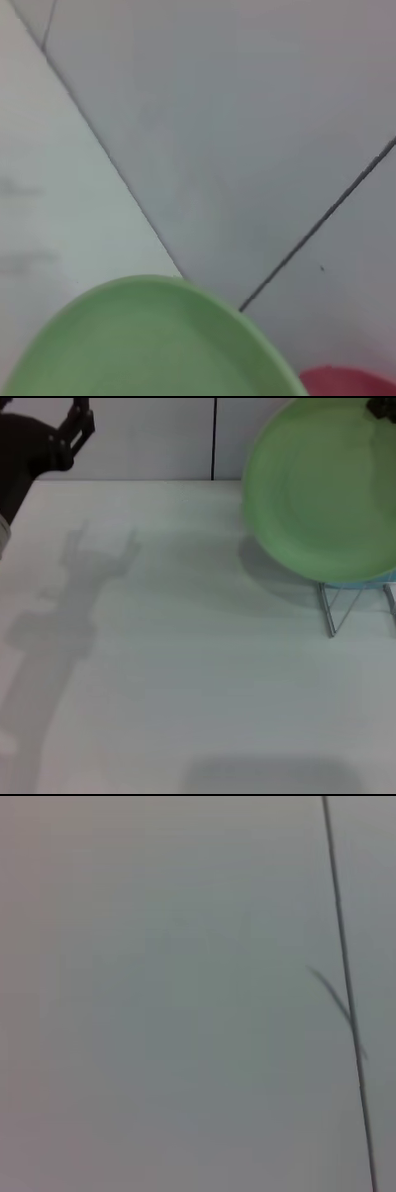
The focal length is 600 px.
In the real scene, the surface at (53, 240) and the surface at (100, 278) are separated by 5.5 cm, point to point.
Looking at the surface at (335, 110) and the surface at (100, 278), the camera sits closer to the surface at (335, 110).
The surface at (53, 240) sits 52.5 cm from the camera.
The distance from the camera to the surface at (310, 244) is 43.1 cm.
